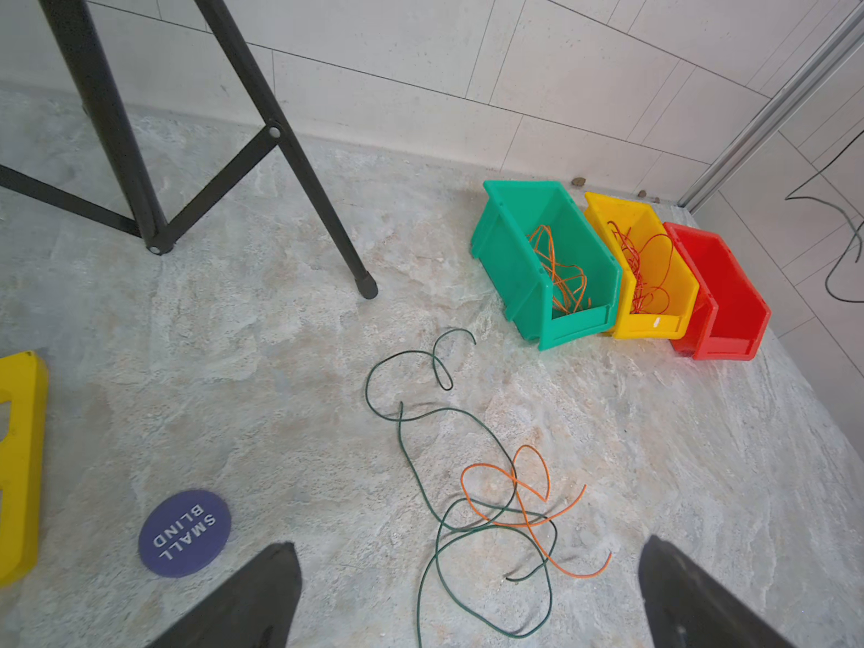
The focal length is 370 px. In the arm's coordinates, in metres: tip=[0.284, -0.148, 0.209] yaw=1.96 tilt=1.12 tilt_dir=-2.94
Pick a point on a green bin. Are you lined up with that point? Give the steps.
Green bin: at (524, 204)
Where the gripper would land if it went straight down: (366, 598)
Gap right in the image ≈ 0.121 m
Gap up in the image ≈ 0.379 m
Image right, in the arm's axes = (cos(yaw), sin(yaw)) = (cos(1.96), sin(1.96)) = (-0.379, 0.925)
Image up, in the arm's axes = (-sin(yaw), cos(yaw)) = (-0.925, -0.379)
Move = gap right × image right + gap up × image up = 0.121 × (-0.379, 0.925) + 0.379 × (-0.925, -0.379) = (-0.396, -0.032) m
New position = tip + move = (0.284, -0.148) + (-0.396, -0.032) = (-0.112, -0.180) m
Length of the move = √((-0.396)² + (-0.032)²) = 0.397 m
Lined up (within 0.02 m)? 0.397 ≥ 0.02, so no
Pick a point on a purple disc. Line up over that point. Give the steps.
Purple disc: at (184, 534)
Where the gripper would land if it went straight down: (366, 598)
Gap right in the image ≈ -0.116 m
Gap up in the image ≈ 0.030 m
Image right, in the arm's axes = (cos(yaw), sin(yaw)) = (cos(1.96), sin(1.96)) = (-0.379, 0.925)
Image up, in the arm's axes = (-sin(yaw), cos(yaw)) = (-0.925, -0.379)
Move = gap right × image right + gap up × image up = -0.116 × (-0.379, 0.925) + 0.030 × (-0.925, -0.379) = (0.016, -0.119) m
New position = tip + move = (0.284, -0.148) + (0.016, -0.119) = (0.300, -0.267) m
Length of the move = √(0.016² + (-0.119)²) = 0.120 m
Lined up to begin with (within 0.02 m)? 0.120 ≥ 0.02, so no
